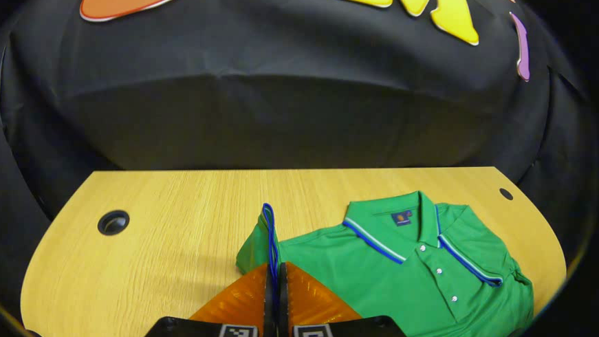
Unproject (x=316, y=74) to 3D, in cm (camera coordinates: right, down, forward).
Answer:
(2.5, -14.9, 28.2)

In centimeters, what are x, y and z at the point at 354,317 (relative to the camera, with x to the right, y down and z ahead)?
(2.6, 7.2, 7.2)

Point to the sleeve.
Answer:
(263, 238)

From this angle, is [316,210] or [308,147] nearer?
[316,210]

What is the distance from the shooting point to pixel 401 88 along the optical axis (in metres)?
0.310

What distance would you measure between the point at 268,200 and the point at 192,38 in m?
0.280

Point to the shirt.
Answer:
(414, 289)

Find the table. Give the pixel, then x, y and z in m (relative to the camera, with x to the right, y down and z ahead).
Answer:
(172, 235), at (-0.145, 0.087, 0.212)

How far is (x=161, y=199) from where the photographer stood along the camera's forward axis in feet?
0.858

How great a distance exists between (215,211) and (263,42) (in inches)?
10.28

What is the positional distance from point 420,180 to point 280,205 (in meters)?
0.281

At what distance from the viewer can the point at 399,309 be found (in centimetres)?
16.4

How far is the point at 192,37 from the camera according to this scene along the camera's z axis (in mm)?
222

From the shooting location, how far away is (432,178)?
39.6 cm

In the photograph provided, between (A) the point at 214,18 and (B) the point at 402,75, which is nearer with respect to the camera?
(A) the point at 214,18

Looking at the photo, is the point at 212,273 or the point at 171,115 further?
the point at 171,115

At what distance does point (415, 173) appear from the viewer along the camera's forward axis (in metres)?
0.404

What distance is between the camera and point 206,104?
27.9 centimetres

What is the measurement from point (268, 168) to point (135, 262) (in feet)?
0.849

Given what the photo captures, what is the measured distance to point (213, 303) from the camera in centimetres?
8.0
